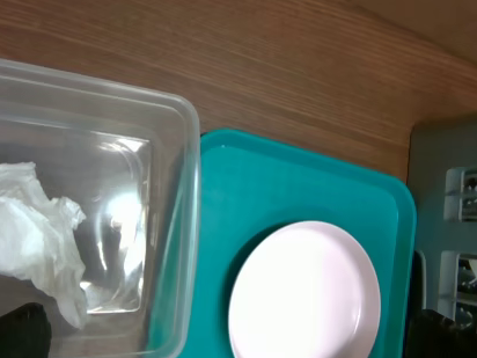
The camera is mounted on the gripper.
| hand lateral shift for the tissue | left: 154mm |
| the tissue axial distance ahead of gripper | 153mm |
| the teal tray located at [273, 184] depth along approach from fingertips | 297mm |
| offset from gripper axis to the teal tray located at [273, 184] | right: 46mm, down: 100mm |
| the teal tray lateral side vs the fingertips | right |
